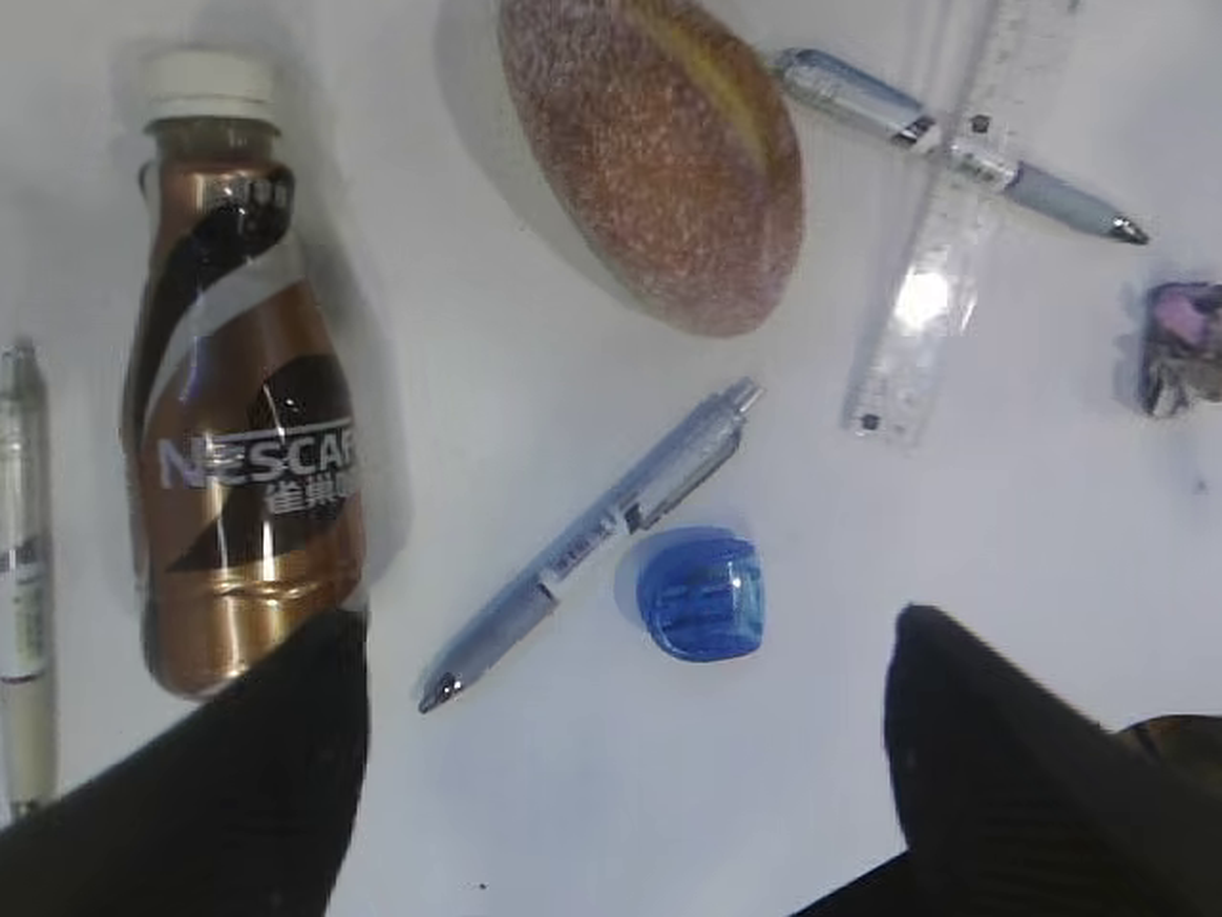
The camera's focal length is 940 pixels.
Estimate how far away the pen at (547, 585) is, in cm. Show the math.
Real size ≈ 14.8 cm
Endpoints: (419, 704), (761, 387)
Size in the image = √((761 − 419)² + (704 − 387)²) = 466 px
Distance from the camera = focal length × real size / size in the image = 940 × 14.8 / 466 = 29.9 cm
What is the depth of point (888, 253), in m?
0.302
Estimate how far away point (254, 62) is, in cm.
24.1
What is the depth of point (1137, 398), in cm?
32.4
